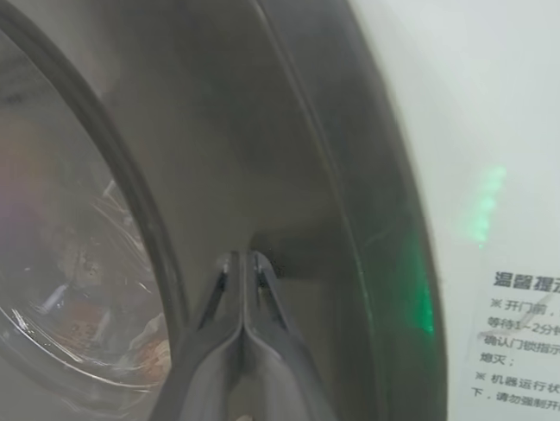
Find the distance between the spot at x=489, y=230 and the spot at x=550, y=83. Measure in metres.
0.035 m.
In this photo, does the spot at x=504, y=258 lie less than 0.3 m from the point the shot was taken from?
Yes.
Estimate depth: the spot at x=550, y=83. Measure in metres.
0.097 m.
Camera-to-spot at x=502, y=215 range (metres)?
0.107 m.
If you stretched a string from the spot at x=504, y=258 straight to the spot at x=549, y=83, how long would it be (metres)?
0.041 m.
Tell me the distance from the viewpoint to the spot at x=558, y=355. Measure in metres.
0.112 m.
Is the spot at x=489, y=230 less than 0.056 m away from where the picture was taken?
No.
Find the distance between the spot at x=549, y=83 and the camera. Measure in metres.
0.097 m.
